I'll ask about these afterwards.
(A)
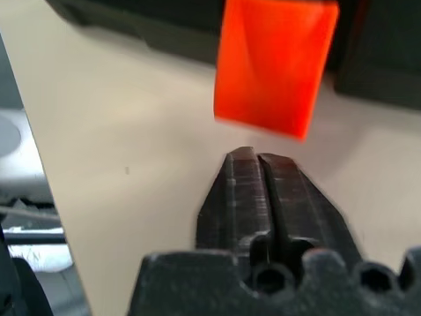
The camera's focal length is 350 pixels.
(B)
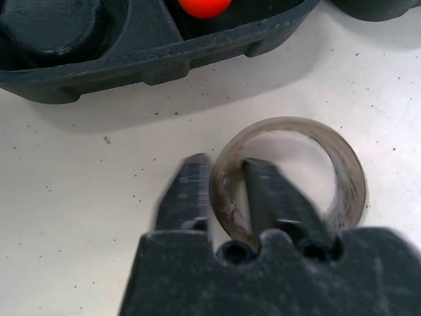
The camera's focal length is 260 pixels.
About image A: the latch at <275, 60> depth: 9 cm
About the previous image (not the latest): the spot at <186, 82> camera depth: 15 cm
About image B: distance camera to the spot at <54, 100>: 10 cm
